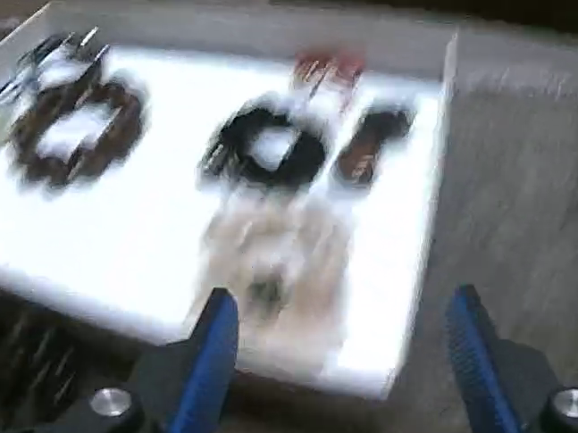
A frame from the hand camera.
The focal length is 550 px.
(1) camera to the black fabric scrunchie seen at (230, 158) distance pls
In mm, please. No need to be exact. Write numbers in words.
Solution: three hundred one millimetres
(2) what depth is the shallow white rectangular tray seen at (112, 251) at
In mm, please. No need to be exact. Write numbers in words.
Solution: two hundred sixty-one millimetres
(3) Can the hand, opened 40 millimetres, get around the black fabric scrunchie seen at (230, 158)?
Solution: no
